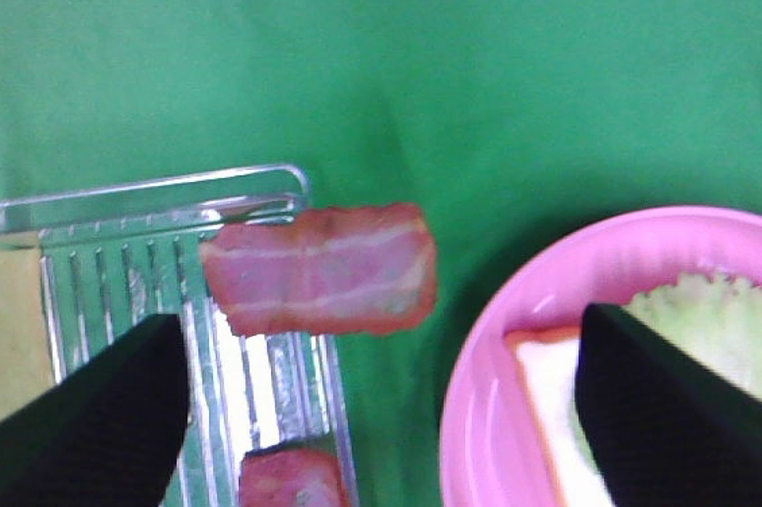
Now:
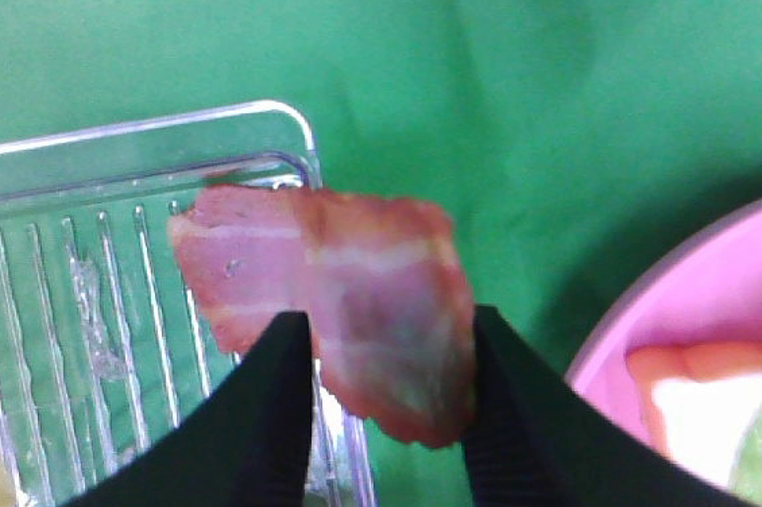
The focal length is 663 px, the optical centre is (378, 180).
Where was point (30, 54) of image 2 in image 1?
[109, 133]
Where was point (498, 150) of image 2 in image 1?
[419, 202]
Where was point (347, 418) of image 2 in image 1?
[317, 386]
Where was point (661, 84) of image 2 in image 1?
[519, 163]
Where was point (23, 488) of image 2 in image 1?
hidden
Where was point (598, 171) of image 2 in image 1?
[482, 217]
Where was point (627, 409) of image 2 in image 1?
[502, 371]
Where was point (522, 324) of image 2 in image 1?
[435, 318]
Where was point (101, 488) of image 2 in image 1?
on the gripper
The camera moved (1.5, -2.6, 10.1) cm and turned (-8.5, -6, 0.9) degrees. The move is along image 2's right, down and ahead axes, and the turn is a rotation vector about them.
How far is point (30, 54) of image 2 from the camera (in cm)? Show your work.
Same point in image 1: (109, 133)
Lens distortion: small
Without the rotation = (109, 133) rotated by (8.5, 6, -0.9) degrees = (181, 40)
Shift in x = 181 − 30 = 151 px
Pixels from centre = 181 − 378 = -197 px
Depth = (focal length × move right − pixels from centre × move ahead) ÷ shift = (663 × 1.5 − (-197) × 10.1) ÷ 151 = (994.5 − (-1989.7)) ÷ 151 = 2984.2 ÷ 151 = 19.8 cm
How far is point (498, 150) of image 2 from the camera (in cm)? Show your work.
Same point in image 1: (419, 202)
Lens distortion: small
Without the rotation = (419, 202) rotated by (8.5, 6, -0.9) degrees = (490, 102)
Shift in y = 102 − 150 = -48 px
Pixels from centre = 102 − 180 = -78 px
Depth = (focal length × move down − pixels from centre × move ahead) ÷ shift = (663 × (-2.6) − (-78) × 10.1) ÷ (-48) = (-1723.8 − (-787.8)) ÷ (-48) = -936 ÷ (-48) = 19.5 cm
